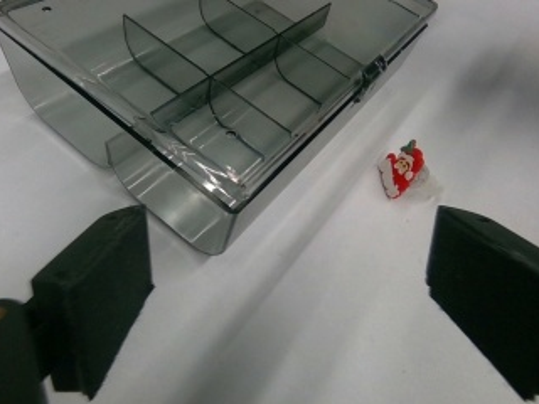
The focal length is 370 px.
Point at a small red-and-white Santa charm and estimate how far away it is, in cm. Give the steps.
Pixel: (400, 167)
Edge pixels: (382, 182), (422, 156)
Apparent size = sqrt((422 - 382)^2 + (182 - 156)^2) = 48 px
True size: about 2.3 cm
Distance = focal length * true size / apparent size = 370 * 2.3 / 48 = 17.7 cm
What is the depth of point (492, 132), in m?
0.25
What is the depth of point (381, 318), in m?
0.16
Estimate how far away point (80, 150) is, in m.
0.17
